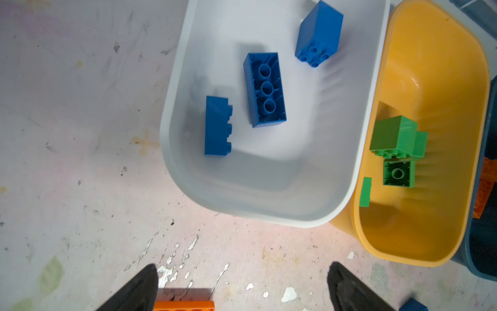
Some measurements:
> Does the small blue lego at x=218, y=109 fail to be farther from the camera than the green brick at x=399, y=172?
Yes
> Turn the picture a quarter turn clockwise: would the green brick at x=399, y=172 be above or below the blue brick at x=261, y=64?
Below
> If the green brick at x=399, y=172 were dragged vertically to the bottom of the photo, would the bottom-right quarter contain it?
Yes
